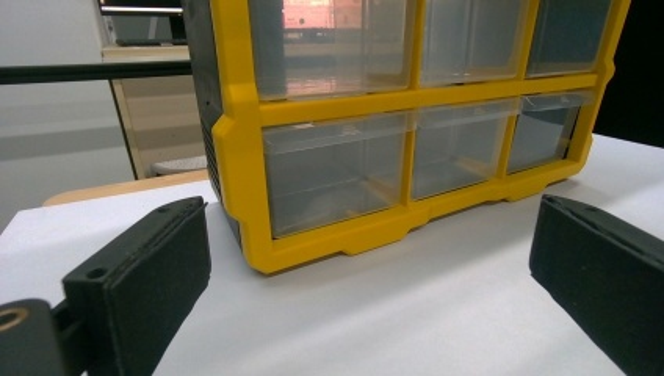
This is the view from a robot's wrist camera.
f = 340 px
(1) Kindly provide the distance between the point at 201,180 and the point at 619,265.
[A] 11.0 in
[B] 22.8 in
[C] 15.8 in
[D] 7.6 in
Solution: C
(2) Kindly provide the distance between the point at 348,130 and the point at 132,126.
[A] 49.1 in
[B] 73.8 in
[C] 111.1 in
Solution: A
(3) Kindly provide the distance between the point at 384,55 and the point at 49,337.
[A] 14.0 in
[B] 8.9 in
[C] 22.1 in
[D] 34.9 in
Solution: B
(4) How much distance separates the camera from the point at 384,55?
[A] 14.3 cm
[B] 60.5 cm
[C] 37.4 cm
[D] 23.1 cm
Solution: D
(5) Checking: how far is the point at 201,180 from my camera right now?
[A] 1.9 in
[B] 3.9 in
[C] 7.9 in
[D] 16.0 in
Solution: D
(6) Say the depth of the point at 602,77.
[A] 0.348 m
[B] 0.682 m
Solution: A
